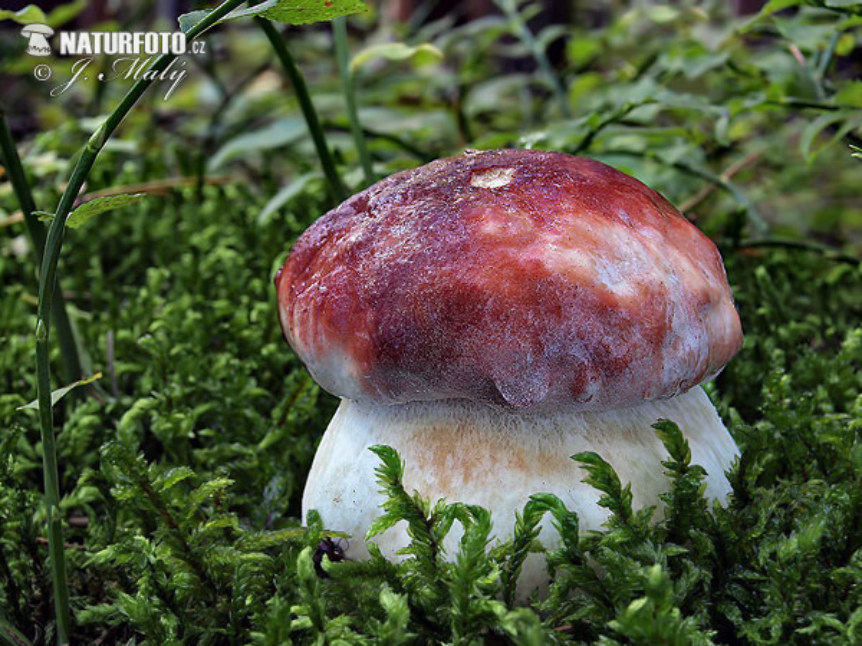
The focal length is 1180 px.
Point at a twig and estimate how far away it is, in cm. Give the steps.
Position in the image: (714, 187)
Opposite edges: (680, 210), (760, 152)
Size in the image = sqrt((760 - 680)^2 + (210 - 152)^2) = 99 px
Real size: about 2.8 cm
Distance from the camera = focal length * real size / size in the image = 1180 * 2.8 / 99 = 33.4 cm
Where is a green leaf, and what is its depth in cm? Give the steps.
Position in the image: (398, 53)
Opposite edges: (354, 56), (441, 52)
Size in the image = sqrt((441 - 354)^2 + (56 - 52)^2) = 87 px
Real size: about 1.9 cm
Distance from the camera = focal length * real size / size in the image = 1180 * 1.9 / 87 = 25.8 cm
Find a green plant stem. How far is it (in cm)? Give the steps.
Position in the image: (305, 108)
Opposite edges: (265, 19), (344, 200)
Size in the image = sqrt((344 - 265)^2 + (200 - 19)^2) = 197 px
Real size: about 4.2 cm
Distance from the camera = focal length * real size / size in the image = 1180 * 4.2 / 197 = 25.2 cm
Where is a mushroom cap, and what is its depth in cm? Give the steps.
Position in the image: (509, 287)
Opposite edges: (276, 283), (729, 292)
Size in the image = sqrt((729 - 276)^2 + (292 - 283)^2) = 453 px
Real size: about 7.1 cm
Distance from the camera = focal length * real size / size in the image = 1180 * 7.1 / 453 = 18.5 cm
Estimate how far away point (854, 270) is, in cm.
29.5
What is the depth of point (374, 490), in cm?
19.6
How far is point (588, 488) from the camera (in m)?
0.189
